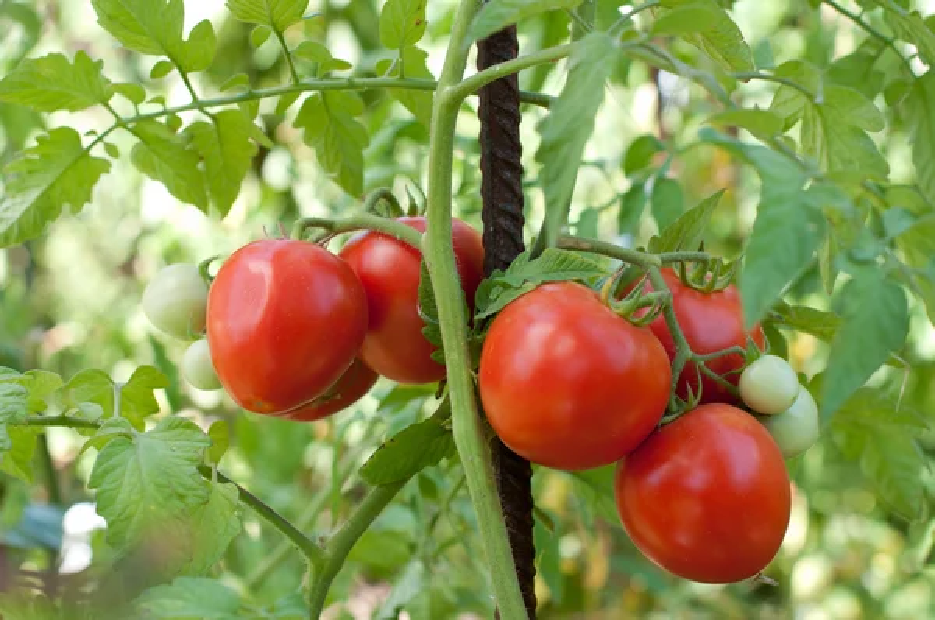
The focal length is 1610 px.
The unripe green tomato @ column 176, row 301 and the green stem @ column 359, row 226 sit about 0.075 metres from each other.
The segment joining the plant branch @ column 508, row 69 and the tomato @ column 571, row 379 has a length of 0.100 metres.
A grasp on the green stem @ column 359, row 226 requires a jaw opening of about 0.006 metres.
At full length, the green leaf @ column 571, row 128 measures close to 0.060 metres.
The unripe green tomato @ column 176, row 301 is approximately 0.023 metres in width.
